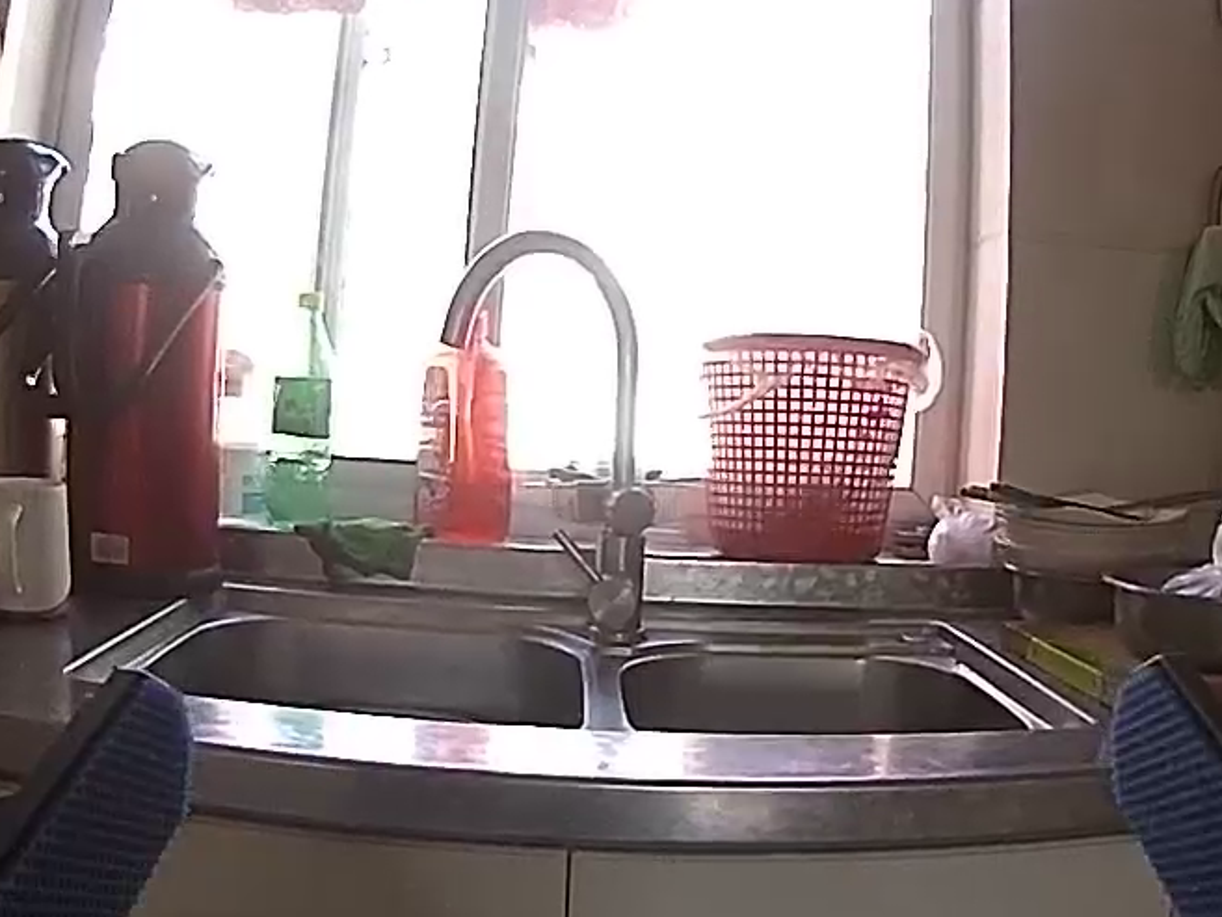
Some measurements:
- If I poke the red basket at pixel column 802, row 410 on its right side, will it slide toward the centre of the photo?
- yes
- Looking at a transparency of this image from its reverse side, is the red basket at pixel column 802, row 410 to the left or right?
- left
